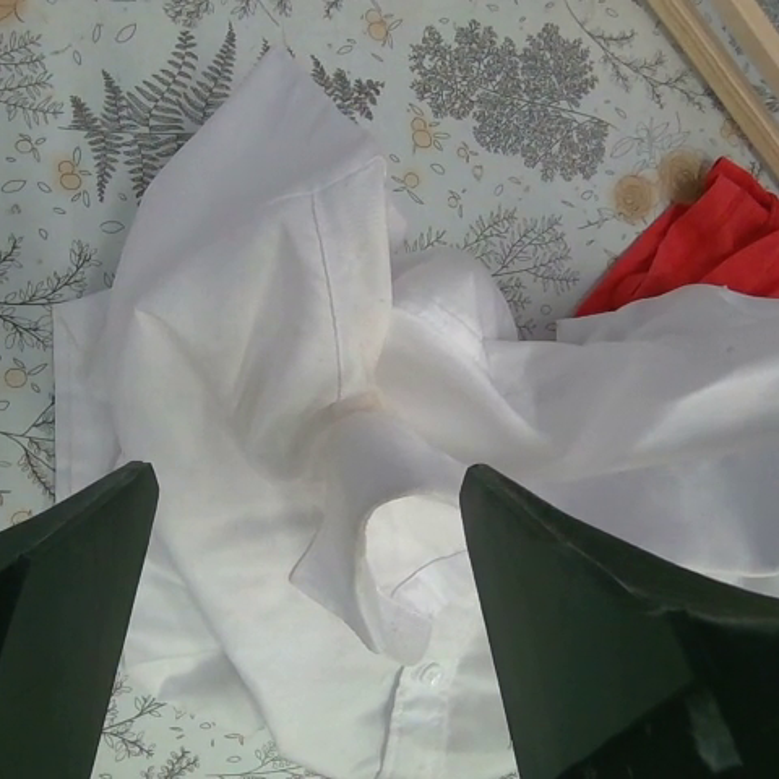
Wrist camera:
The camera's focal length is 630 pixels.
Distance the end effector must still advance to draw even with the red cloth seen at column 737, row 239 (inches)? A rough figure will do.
9
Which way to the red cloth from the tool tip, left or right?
right
